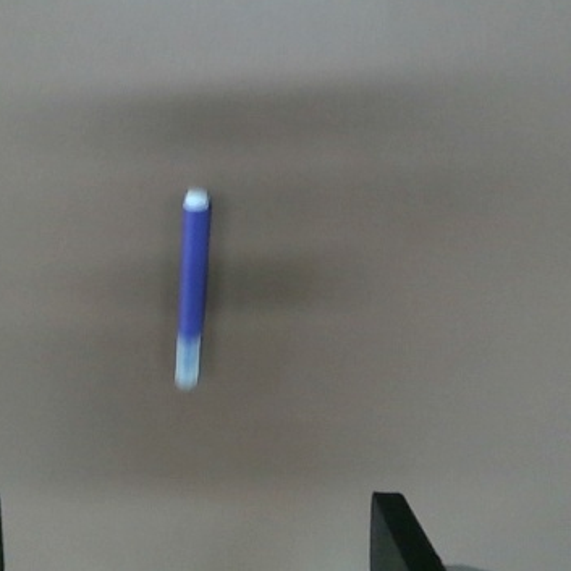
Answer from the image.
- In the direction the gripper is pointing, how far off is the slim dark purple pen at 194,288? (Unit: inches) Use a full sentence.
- Counting only the direction the gripper points, the slim dark purple pen at 194,288 is ahead of the jaw tips by 9.0 inches.
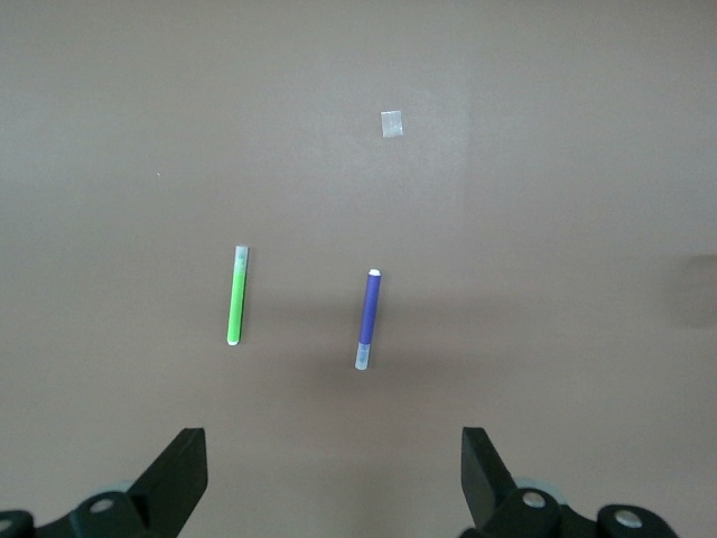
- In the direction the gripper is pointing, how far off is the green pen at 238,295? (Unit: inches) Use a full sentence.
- Counting only the direction the gripper points, the green pen at 238,295 is ahead of the jaw tips by 15.8 inches.
